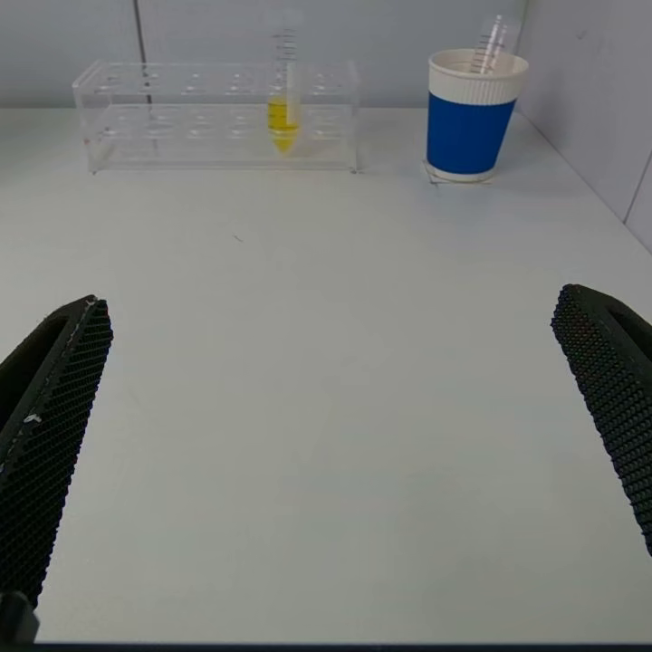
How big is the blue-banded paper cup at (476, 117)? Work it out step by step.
Real size ≈ 8.8 cm
Opposite edges: (475, 180), (478, 73)
Size in pixels = sqrt((478 - 475)^2 + (180 - 73)^2) = 107 px
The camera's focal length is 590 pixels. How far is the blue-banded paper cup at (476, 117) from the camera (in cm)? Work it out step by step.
Distance = focal length * real size / size in pixels = 590 * 8.8 / 107 = 48.5 cm
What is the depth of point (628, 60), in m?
0.439
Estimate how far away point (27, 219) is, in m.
0.452
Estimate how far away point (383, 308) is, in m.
0.364
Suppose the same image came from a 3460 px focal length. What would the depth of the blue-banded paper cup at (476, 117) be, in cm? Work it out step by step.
Distance = focal length * real size / size in pixels = 3460 * 8.8 / 107 = 284.6 cm
